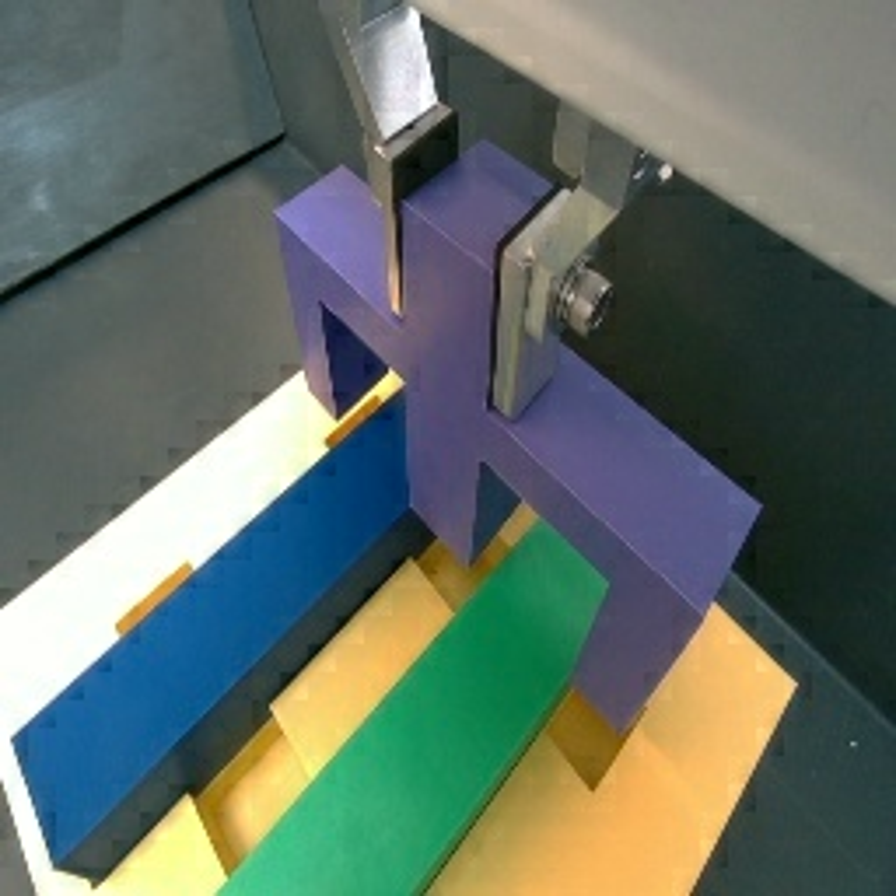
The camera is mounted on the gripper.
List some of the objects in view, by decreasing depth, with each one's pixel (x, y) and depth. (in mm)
- yellow slotted base: [341, 687]; 204 mm
- yellow slotted base: [677, 778]; 190 mm
- blue block: [169, 705]; 175 mm
- green block: [414, 778]; 166 mm

